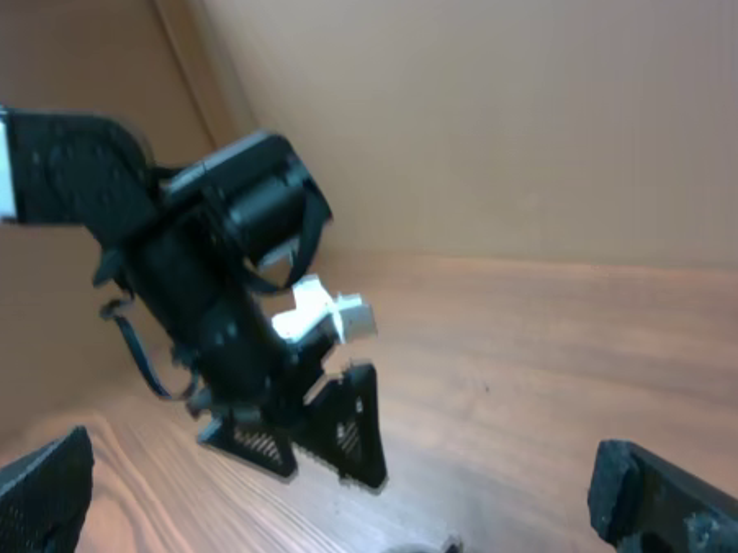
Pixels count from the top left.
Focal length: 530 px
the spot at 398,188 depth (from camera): 93 centimetres.
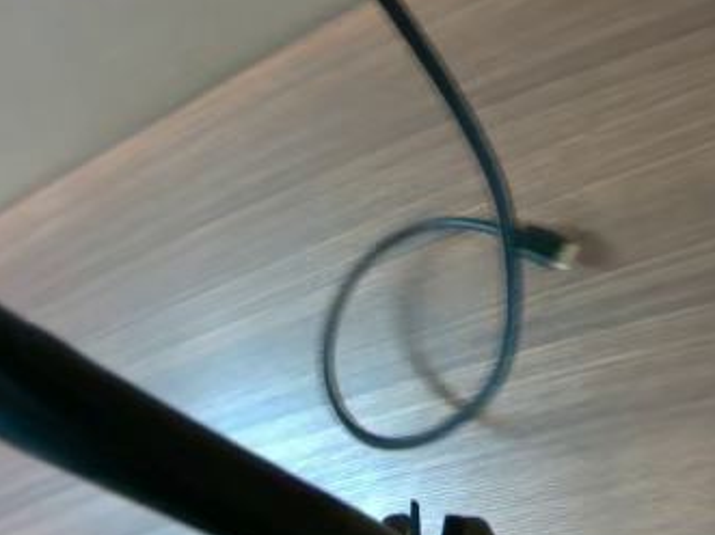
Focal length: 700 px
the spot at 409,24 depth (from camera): 41 centimetres.
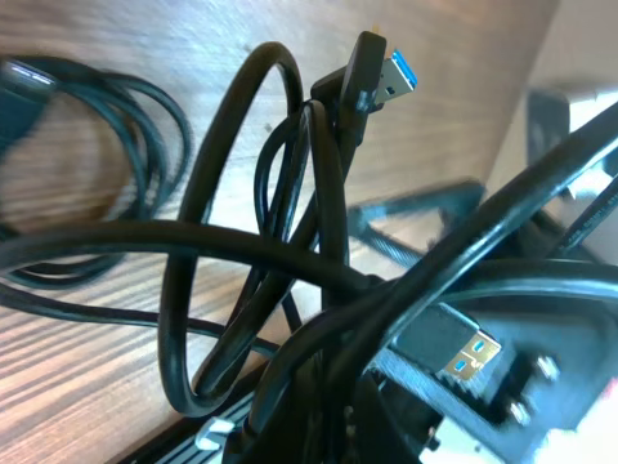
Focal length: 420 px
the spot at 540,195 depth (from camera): 7 centimetres.
